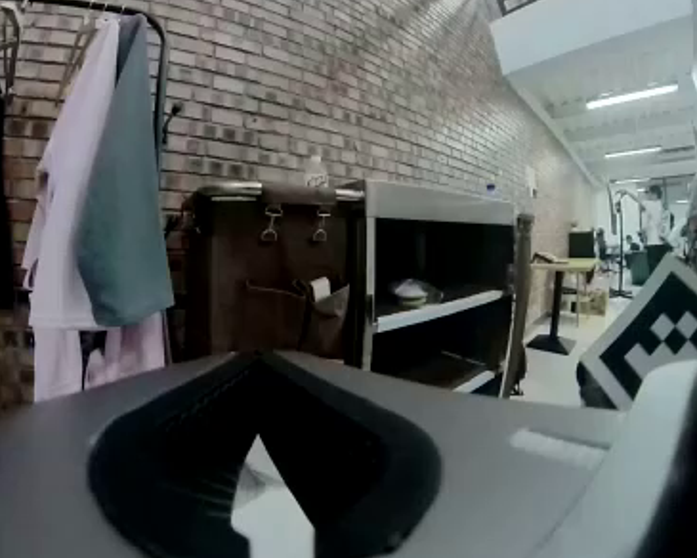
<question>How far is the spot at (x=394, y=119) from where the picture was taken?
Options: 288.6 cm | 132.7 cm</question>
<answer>132.7 cm</answer>
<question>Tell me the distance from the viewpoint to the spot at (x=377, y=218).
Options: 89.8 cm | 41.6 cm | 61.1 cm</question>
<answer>61.1 cm</answer>
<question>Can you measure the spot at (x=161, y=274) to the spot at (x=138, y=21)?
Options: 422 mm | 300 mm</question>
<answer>422 mm</answer>
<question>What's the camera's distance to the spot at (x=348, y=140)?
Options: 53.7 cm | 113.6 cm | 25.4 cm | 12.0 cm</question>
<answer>113.6 cm</answer>
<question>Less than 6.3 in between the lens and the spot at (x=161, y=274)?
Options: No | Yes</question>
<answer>No</answer>
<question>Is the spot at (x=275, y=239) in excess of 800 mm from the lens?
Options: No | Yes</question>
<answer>No</answer>
